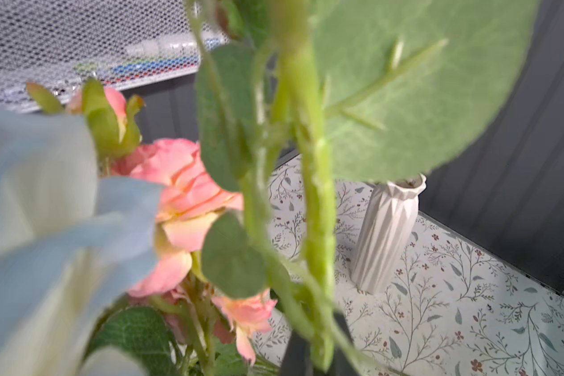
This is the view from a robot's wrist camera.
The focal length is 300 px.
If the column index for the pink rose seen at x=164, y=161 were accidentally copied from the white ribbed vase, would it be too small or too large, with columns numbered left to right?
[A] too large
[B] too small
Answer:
[A]
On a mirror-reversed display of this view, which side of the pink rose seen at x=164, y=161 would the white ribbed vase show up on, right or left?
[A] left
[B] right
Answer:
[A]
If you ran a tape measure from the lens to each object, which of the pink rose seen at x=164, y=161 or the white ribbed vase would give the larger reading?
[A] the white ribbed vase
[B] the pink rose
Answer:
[A]
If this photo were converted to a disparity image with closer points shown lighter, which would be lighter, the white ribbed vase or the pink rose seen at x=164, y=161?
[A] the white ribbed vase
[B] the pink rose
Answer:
[B]
